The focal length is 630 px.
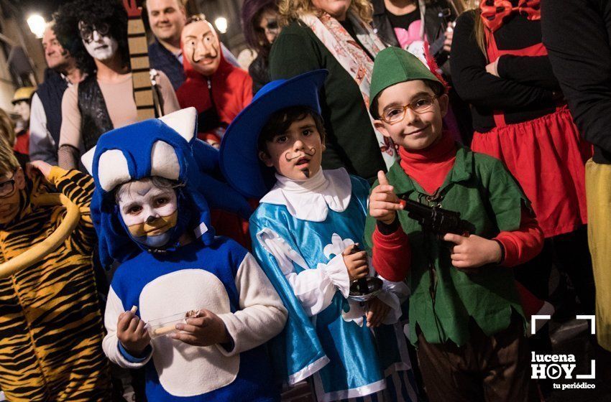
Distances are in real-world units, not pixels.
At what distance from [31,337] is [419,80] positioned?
1826mm

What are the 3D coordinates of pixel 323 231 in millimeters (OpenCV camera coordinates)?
(68, 119, 2434)

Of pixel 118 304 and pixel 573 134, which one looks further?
pixel 573 134

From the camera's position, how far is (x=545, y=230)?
9.17 ft

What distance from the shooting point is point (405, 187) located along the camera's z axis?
2172 millimetres

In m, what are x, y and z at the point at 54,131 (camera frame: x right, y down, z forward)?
(-1.59, -0.44, 3.98)

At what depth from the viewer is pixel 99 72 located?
3.73 metres

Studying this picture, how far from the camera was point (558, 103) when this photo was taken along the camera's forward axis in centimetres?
282

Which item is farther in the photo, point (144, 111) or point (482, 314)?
point (144, 111)

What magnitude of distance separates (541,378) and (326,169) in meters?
1.21

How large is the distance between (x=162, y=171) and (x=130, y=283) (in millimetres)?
439

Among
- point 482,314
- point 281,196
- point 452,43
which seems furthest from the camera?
point 452,43

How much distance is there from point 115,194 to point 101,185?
60 mm

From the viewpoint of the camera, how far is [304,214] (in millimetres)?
2445

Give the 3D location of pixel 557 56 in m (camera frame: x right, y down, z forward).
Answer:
(0.85, -0.49, 2.11)

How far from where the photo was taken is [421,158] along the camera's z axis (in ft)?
7.17

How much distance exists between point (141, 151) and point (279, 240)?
606 millimetres

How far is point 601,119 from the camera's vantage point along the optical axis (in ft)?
6.63

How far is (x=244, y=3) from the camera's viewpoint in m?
4.10

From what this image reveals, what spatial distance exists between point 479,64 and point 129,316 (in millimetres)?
1922

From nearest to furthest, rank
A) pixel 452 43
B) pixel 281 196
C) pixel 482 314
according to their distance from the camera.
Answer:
pixel 482 314 < pixel 281 196 < pixel 452 43

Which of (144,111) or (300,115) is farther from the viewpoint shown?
(144,111)

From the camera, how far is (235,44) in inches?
427
